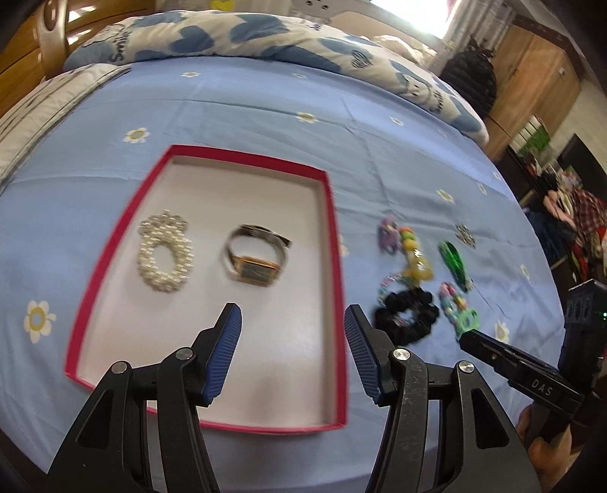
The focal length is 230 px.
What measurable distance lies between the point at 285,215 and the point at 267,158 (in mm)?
83

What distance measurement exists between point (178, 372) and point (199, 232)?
0.586ft

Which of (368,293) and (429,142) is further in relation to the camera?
(429,142)

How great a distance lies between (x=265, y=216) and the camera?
0.257 metres

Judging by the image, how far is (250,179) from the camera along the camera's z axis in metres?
0.283

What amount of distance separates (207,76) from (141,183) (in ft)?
1.384

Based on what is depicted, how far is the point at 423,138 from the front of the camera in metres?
0.567

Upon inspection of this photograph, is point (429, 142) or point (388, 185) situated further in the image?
point (429, 142)

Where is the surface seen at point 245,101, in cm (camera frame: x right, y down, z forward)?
(-9.7, -30.5, 40.5)

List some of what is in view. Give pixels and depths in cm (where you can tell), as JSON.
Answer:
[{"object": "red tray", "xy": [334, 242], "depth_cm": 23.2}, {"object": "pearl bracelet", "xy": [165, 256]}, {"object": "gold watch", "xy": [256, 261], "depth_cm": 19.5}]

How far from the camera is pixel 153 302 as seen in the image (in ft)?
0.563

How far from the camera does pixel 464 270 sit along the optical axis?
29.1cm

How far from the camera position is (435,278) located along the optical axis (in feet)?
0.909

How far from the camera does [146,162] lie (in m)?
0.259

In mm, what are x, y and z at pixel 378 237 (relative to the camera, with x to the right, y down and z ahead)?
(110, -16, 288)

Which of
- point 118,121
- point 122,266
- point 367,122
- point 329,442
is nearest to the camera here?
point 329,442

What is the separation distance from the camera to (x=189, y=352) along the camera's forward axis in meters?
0.076

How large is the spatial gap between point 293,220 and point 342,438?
0.228 metres
